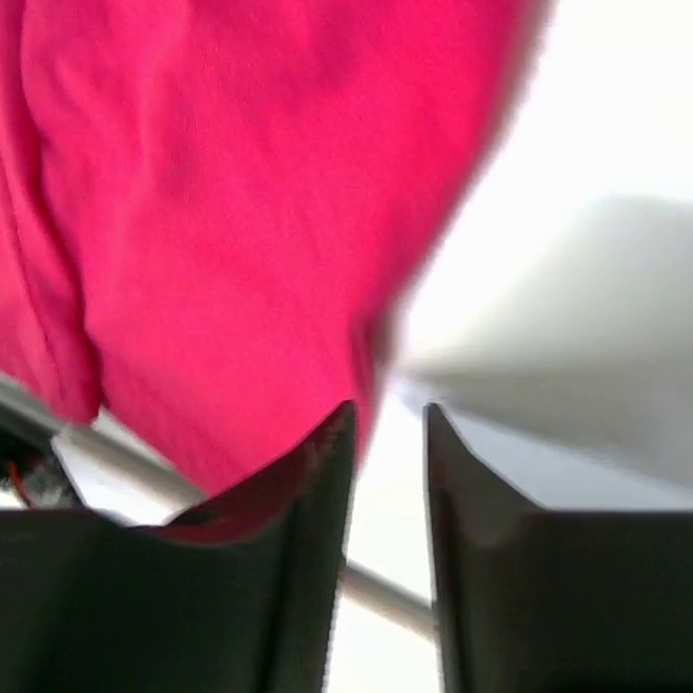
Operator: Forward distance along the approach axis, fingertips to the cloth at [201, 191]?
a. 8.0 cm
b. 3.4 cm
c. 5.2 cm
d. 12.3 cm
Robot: c
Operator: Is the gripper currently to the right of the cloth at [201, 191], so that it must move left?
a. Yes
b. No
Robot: a
